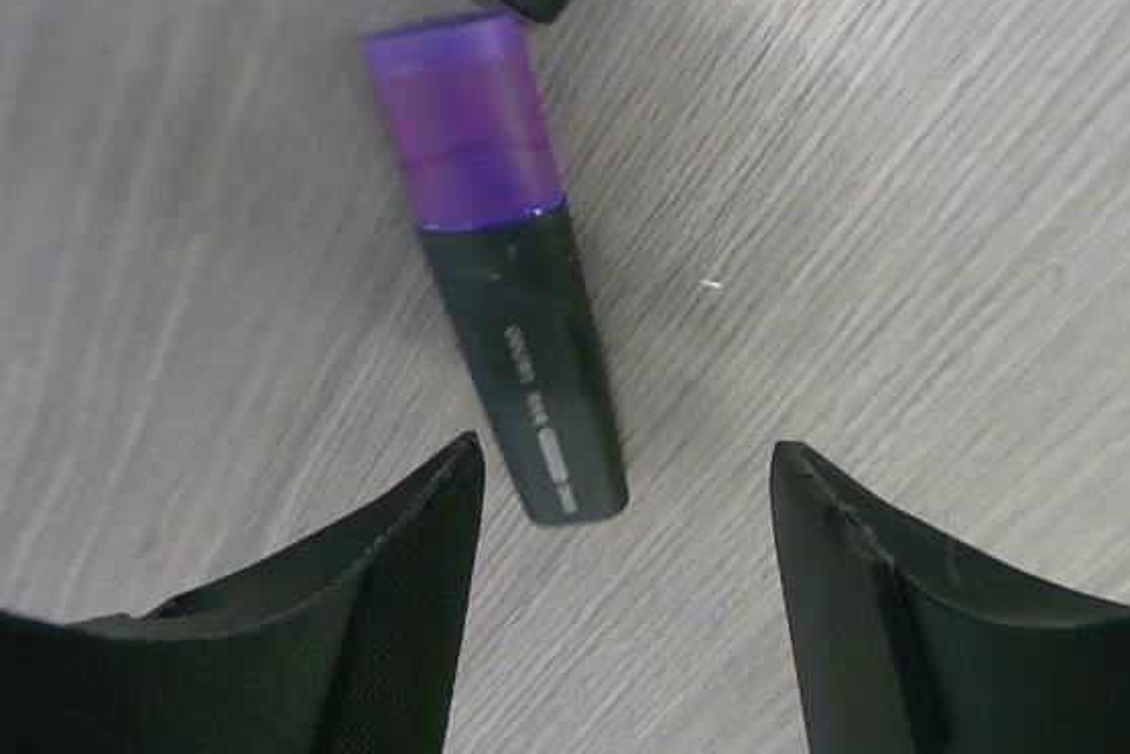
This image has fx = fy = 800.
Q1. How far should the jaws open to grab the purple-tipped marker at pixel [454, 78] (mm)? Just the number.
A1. 25

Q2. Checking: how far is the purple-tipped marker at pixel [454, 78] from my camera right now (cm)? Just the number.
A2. 12.3

